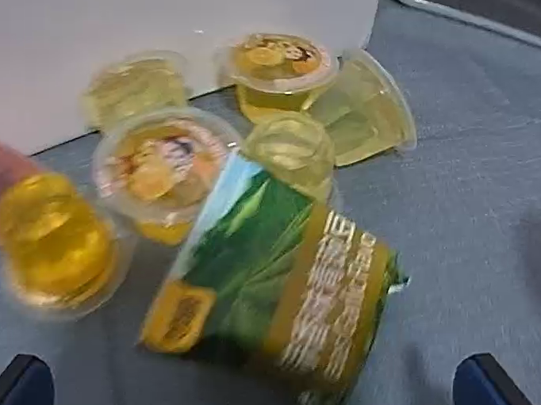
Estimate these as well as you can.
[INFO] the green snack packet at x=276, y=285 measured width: 5.6 cm
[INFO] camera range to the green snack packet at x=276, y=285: 12.6 cm
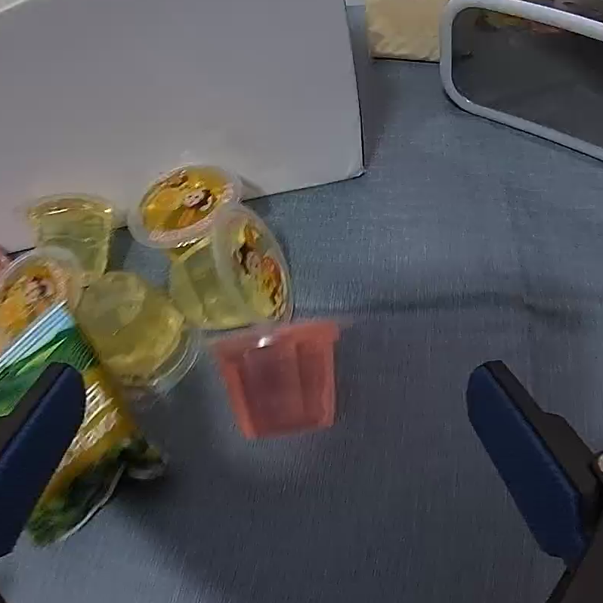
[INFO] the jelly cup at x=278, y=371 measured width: 3.2 cm
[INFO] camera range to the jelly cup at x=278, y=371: 12.4 cm
